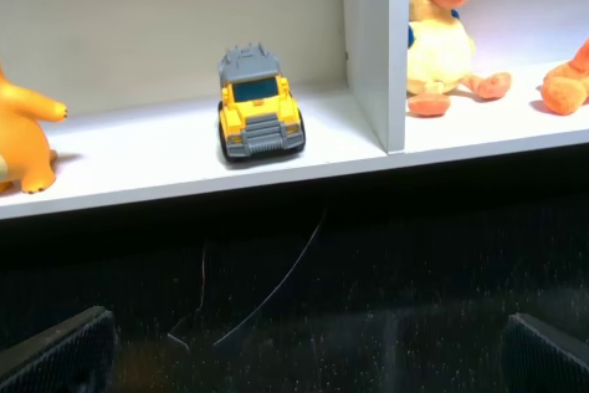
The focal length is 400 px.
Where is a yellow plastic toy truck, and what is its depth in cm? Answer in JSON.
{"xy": [262, 127], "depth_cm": 28.3}
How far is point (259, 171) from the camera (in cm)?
30.1
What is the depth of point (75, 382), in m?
0.087
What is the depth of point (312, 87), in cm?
44.0
